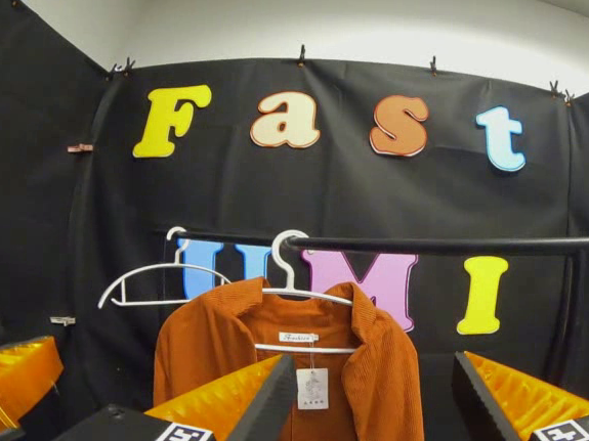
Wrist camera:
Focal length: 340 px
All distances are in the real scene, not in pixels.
Please compute the straight-line distance between the spot at pixel 289,433 and the spot at pixel 460,306. That's roughly 742 mm.
Please compute the straight-line distance between the spot at pixel 300,316 and the spot at pixel 453,206. That's roughly 750 mm.
Please compute the straight-line distance between the spot at pixel 513,116 and the spot at pixel 518,369. That's roughly 1131 mm.
Which object lies further away from the lens, the spot at pixel 453,206 or the spot at pixel 300,316? The spot at pixel 453,206 is farther.
The spot at pixel 413,270 — depth? 963 mm from the camera.
Determine whether the spot at pixel 460,306 or the spot at pixel 289,433 is closer to the camera. the spot at pixel 289,433
From the camera's point of view, is the spot at pixel 518,369 or the spot at pixel 513,116 farther away? The spot at pixel 513,116, I'd say.
